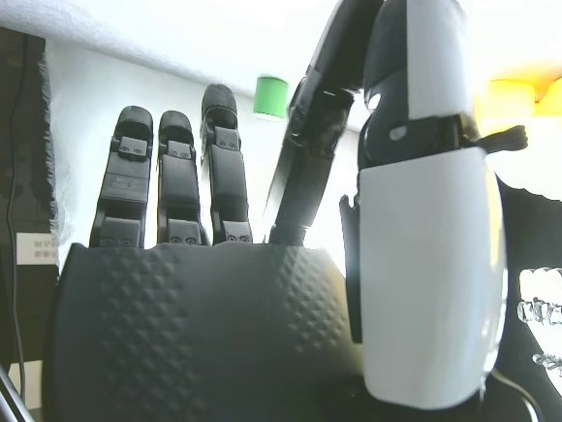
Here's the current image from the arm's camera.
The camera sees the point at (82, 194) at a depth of 30.4 cm.
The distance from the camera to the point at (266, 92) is 26.0 cm.
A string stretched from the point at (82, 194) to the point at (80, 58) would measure 12.4 cm.
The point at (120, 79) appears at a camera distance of 28.9 cm.
